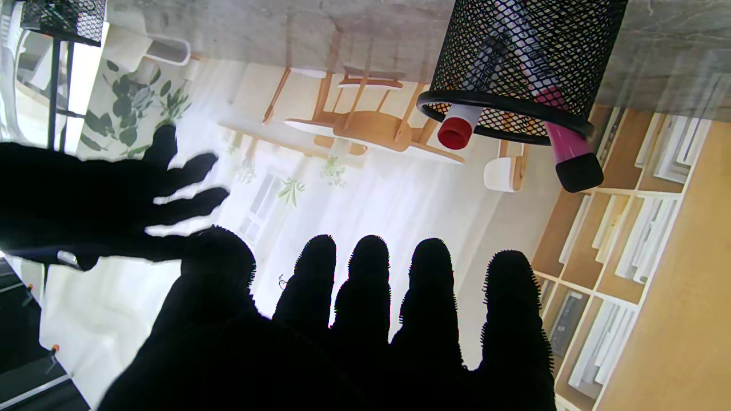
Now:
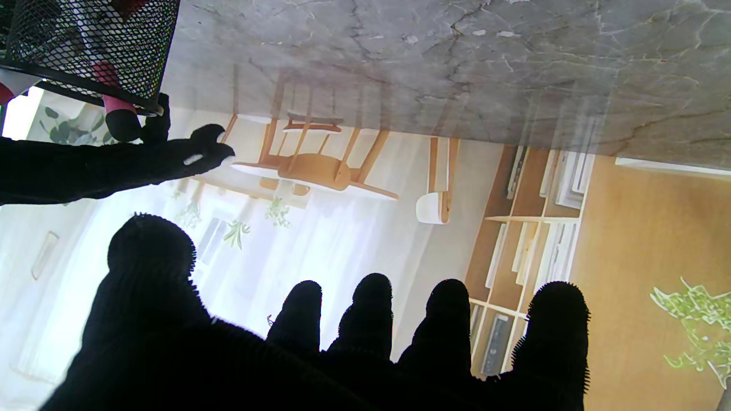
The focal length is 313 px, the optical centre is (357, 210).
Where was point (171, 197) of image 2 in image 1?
[225, 152]
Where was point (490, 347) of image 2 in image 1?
[558, 324]
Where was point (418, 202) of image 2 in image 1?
[487, 167]
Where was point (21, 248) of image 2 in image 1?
hidden
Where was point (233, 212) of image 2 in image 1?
[287, 169]
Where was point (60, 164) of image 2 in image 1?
moved
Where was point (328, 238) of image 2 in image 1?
[386, 200]
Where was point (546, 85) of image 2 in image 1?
[689, 32]
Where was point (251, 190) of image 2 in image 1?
[305, 148]
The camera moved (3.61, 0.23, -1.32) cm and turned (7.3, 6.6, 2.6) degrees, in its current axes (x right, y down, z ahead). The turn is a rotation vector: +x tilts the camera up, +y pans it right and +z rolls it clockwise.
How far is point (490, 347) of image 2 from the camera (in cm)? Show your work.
Same point in image 1: (558, 324)
Lens distortion: small
Corrected for the turn = (558, 324) rotated by (-7.3, -6.6, -2.6) degrees = (525, 354)
Disparity in x = 525 − 490 = 35 px
Pixels from centre = 525 − 357 = 168 px
Depth = (focal length × move right − pixels from centre × move ahead) / disparity = (313 × 3.61 − 168 × (-1.32)) / 35 = (1129.93 − (-221.76)) / 35 = 1351.69 / 35 = 38.6 cm
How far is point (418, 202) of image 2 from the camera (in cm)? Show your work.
Same point in image 1: (487, 167)
Lens distortion: small
Corrected for the turn = (487, 167) rotated by (-7.3, -6.6, -2.6) degrees = (444, 203)
Disparity in x = 444 − 418 = 26 px
Pixels from centre = 444 − 357 = 87 px
Depth = (focal length × move right − pixels from centre × move ahead) / disparity = (313 × 3.61 − 87 × (-1.32)) / 26 = (1129.93 − (-114.84)) / 26 = 1244.77 / 26 = 47.9 cm
